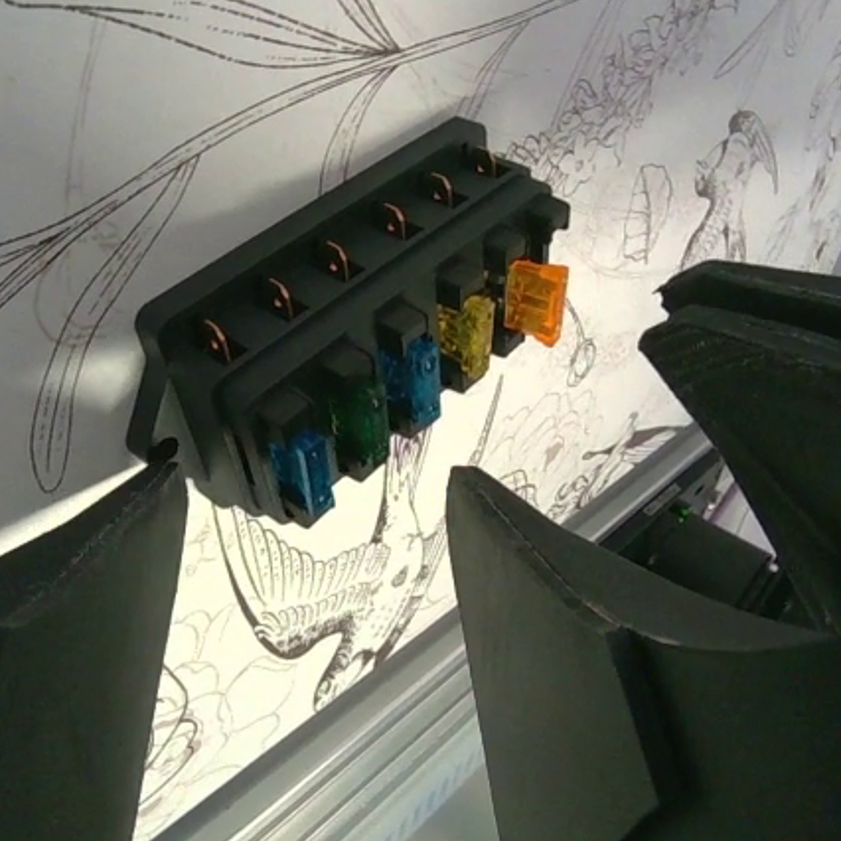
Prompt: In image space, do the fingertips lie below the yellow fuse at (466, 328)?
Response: yes

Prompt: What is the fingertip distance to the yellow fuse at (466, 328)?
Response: about 0.048 m

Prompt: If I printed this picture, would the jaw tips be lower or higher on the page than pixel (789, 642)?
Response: higher

